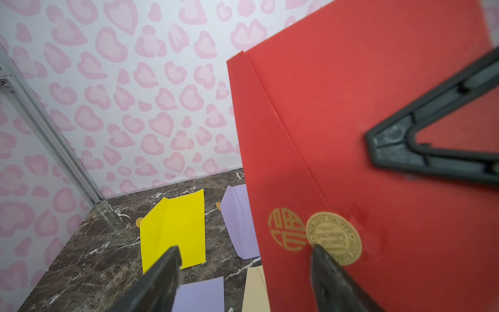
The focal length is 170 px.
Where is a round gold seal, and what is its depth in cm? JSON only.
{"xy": [331, 232], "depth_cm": 8.4}
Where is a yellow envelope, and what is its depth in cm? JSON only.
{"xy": [172, 225], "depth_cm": 45.0}
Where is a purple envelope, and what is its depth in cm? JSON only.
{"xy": [234, 205], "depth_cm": 47.4}
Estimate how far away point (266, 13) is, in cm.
45.3
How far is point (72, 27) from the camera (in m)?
0.404
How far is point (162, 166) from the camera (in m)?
0.597
